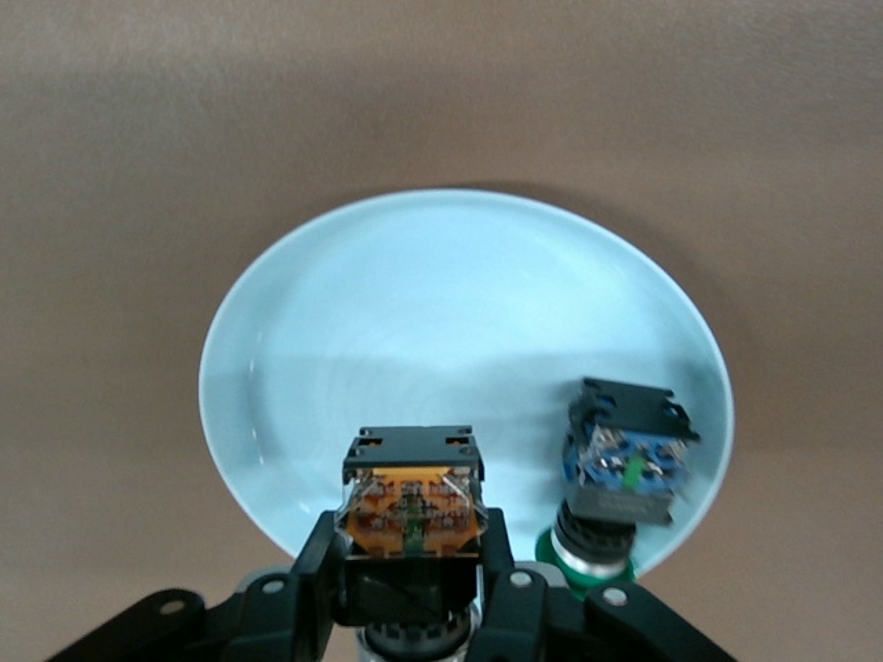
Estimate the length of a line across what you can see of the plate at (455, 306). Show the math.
Real size ~ 17.3 cm
Edge pixels: (201, 363), (730, 390)
Size in the image = sqrt((730 - 201)**2 + (390 - 363)**2) = 530 px
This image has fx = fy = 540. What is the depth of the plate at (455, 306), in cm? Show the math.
Depth = focal length * real size / size in the image = 540 * 17.3 / 530 = 17.6 cm
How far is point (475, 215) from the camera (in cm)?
16.2
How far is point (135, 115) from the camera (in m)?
0.162
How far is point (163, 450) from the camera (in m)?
0.229
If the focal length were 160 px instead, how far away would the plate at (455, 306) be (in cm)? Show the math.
Depth = focal length * real size / size in the image = 160 * 17.3 / 530 = 5.2 cm
